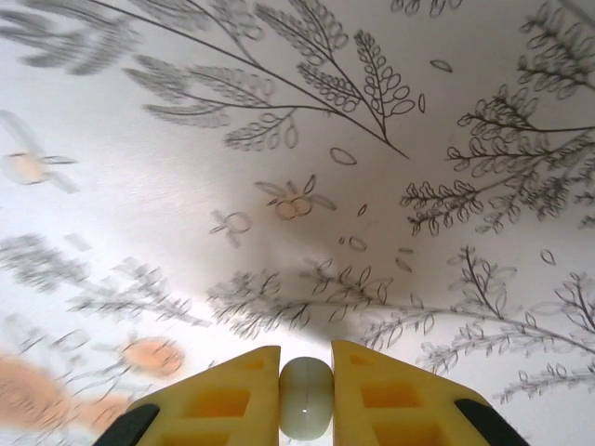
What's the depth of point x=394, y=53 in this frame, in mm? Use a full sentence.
From the lens, point x=394, y=53 is about 73 millimeters away.

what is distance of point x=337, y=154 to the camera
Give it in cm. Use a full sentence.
Point x=337, y=154 is at a depth of 8.3 centimeters.

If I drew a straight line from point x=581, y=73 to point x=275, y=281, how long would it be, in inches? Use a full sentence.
The Euclidean distance from point x=581, y=73 to point x=275, y=281 measures 3.3 inches.

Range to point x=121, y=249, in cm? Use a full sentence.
From the viewpoint of this photo, point x=121, y=249 is 9.6 centimeters away.

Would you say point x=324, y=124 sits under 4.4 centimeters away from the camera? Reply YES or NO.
NO

